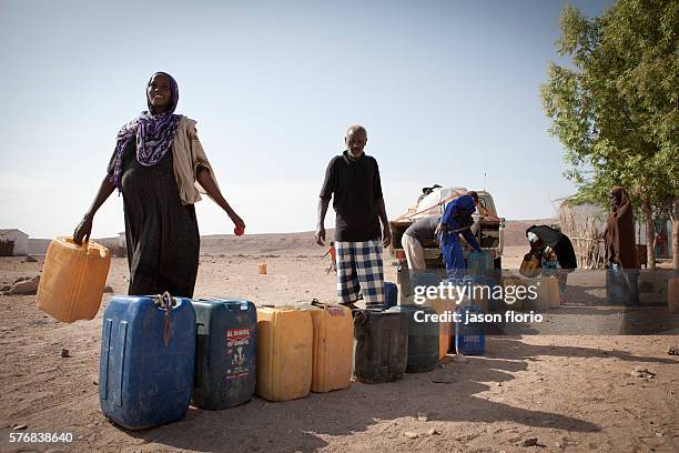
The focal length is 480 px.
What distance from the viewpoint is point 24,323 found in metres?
6.36

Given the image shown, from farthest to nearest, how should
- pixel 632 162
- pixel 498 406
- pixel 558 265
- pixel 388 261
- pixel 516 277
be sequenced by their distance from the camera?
pixel 388 261 > pixel 632 162 > pixel 558 265 > pixel 516 277 > pixel 498 406

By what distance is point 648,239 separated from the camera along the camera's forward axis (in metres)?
16.6

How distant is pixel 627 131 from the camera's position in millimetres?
15695

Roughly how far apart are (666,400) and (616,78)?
15.7m

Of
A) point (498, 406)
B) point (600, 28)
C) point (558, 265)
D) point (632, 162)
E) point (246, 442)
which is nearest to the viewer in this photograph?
point (246, 442)

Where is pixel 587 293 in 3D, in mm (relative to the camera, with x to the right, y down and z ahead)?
(5755, 1558, 11133)

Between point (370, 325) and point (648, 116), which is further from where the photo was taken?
point (648, 116)

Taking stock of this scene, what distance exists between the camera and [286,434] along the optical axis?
284cm

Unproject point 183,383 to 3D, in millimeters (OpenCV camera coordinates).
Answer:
(-937, 943, 2883)

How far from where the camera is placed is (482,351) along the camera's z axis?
5.17 metres

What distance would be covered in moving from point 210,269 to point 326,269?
544cm

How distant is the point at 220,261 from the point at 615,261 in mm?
27450

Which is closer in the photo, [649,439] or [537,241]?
[649,439]

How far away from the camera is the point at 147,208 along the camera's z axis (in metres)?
3.38

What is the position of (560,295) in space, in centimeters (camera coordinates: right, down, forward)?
(426, 133, 923)

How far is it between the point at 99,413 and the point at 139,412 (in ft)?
1.77

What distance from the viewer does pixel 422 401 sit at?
3.54m

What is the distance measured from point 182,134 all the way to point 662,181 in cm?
1533

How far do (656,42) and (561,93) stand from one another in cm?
313

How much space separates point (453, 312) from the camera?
16.7 feet

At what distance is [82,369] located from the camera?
13.6 ft

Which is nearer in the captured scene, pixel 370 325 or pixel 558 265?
pixel 370 325
